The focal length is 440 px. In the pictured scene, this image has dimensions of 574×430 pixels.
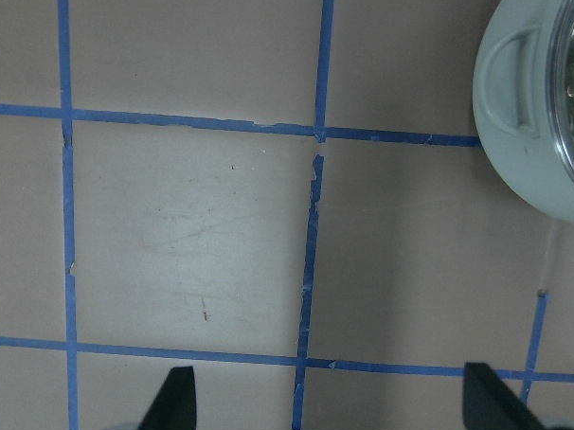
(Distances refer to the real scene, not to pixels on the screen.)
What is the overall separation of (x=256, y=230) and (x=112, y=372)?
0.712ft

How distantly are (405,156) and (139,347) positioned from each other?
33.0 centimetres

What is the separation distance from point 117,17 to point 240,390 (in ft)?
1.256

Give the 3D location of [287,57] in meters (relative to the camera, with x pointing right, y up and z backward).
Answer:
(0.000, 0.143, -0.400)

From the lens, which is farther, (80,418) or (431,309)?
(80,418)

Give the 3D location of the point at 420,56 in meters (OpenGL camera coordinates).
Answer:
(0.121, 0.144, -0.397)

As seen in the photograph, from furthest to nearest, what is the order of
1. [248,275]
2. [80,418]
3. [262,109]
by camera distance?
[80,418] → [248,275] → [262,109]

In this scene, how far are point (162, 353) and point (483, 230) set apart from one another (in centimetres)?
34.7

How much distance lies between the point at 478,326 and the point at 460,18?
0.297m

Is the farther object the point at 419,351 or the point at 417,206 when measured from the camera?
the point at 419,351

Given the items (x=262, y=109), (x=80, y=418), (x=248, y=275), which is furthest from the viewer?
(x=80, y=418)

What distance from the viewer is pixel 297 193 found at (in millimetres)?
423

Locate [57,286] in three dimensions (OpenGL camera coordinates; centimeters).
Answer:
(-23.2, -7.2, -44.5)

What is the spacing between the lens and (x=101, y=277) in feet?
1.450

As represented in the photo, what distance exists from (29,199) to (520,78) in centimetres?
43.5

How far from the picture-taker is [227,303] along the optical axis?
17.53 inches

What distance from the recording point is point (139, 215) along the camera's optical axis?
1.409ft

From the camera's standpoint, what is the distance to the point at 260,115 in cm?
41.0

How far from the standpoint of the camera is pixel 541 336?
0.447 meters

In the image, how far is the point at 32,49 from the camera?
1.320 ft

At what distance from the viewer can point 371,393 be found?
0.461 meters

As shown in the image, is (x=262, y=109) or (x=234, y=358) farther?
(x=234, y=358)

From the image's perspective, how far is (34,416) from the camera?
1.552 feet
